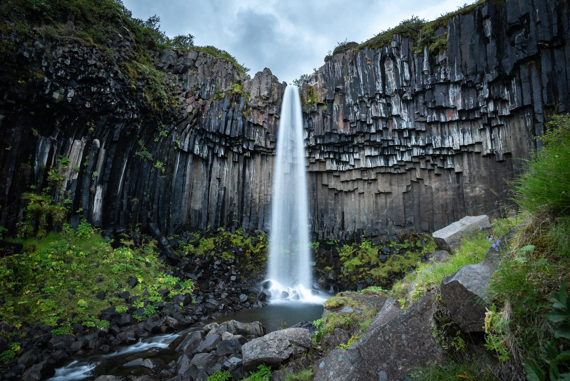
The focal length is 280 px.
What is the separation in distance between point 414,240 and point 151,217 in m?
15.8

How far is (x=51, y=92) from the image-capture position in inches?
467

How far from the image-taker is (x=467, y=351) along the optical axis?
8.89ft

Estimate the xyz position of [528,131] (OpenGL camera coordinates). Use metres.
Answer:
(12.58, 3.05, -14.48)

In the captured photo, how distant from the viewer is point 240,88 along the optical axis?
1947cm

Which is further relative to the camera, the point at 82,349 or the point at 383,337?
the point at 82,349

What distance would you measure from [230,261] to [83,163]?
8.82 m

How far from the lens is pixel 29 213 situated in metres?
11.6

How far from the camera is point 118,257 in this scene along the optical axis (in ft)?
41.3

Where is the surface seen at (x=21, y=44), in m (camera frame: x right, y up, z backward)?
(-10.46, 5.81, -11.17)

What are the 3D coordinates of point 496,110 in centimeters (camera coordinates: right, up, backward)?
(1172, 441, -1554)

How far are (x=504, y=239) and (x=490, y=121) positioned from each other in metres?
16.8

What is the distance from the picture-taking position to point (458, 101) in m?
16.4

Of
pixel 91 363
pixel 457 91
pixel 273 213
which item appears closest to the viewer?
pixel 91 363

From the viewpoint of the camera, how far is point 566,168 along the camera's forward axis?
2.40 metres

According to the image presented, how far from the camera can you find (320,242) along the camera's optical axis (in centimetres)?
1991

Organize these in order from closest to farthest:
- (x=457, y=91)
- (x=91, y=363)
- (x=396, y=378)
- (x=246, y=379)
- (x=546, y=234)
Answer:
(x=546, y=234) → (x=396, y=378) → (x=246, y=379) → (x=91, y=363) → (x=457, y=91)

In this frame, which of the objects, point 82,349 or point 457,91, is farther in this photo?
point 457,91

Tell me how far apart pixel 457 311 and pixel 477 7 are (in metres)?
19.1

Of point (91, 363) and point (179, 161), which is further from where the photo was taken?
point (179, 161)

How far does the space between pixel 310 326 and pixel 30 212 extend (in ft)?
39.8

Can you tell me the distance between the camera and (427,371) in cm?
282

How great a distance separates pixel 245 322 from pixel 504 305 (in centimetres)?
946
